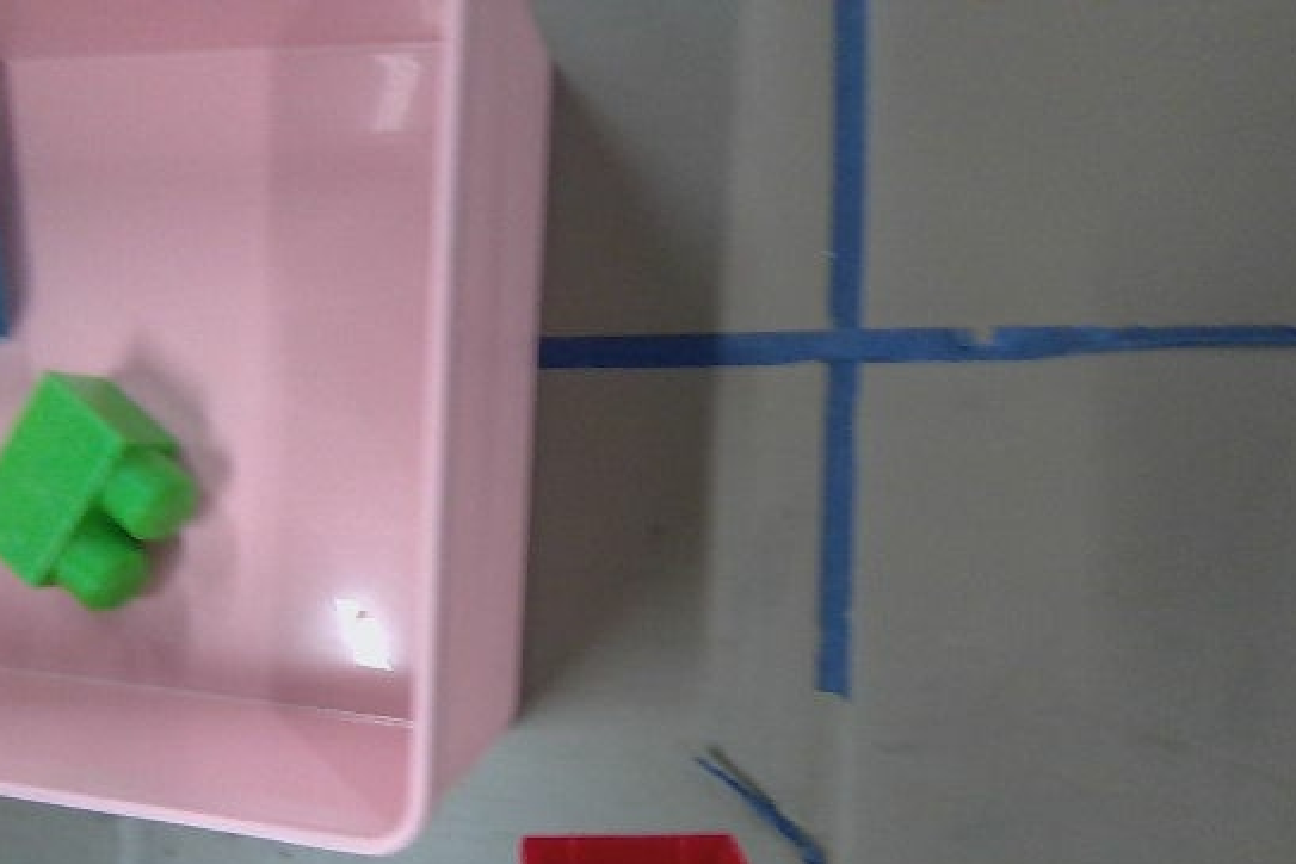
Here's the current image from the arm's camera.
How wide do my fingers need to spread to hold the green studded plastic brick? It's about 0.058 m across.
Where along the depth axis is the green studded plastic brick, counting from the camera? The green studded plastic brick sits about 0.360 m away.
